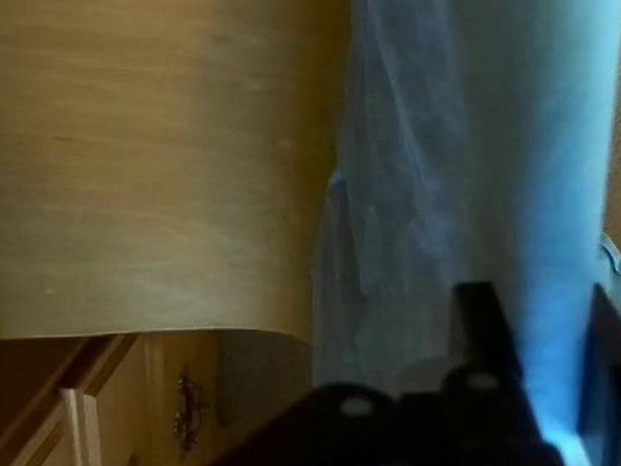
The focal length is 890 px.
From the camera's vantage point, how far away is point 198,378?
3.370 feet

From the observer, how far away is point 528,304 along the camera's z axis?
0.146 meters

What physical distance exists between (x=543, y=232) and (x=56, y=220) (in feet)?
1.721

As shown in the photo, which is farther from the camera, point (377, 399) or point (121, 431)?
point (121, 431)

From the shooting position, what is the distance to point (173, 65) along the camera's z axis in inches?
22.25

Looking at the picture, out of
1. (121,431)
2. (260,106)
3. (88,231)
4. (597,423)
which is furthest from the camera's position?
(121,431)

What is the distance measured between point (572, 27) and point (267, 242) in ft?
1.563

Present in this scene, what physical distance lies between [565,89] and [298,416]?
6.3 centimetres

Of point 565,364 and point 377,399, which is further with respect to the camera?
point 565,364

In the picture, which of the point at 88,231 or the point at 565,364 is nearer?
the point at 565,364

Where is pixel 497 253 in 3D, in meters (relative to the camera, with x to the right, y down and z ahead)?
(0.032, 0.004, 0.153)

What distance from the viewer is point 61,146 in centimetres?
60.1

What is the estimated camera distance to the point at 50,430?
68.5cm

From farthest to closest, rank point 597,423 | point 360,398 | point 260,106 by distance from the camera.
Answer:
1. point 260,106
2. point 597,423
3. point 360,398

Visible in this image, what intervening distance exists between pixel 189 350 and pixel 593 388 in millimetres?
865

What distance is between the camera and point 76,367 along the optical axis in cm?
73.9

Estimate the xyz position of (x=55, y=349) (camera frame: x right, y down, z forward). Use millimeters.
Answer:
(-207, 95, 748)

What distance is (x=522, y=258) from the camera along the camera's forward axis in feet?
0.475

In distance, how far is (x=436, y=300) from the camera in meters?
0.203

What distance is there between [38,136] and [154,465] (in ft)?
1.373

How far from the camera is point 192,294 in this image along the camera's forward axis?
0.627 metres

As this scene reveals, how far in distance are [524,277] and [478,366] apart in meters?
0.022

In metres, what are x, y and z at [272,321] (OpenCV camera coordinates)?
(-0.025, 0.061, 0.623)
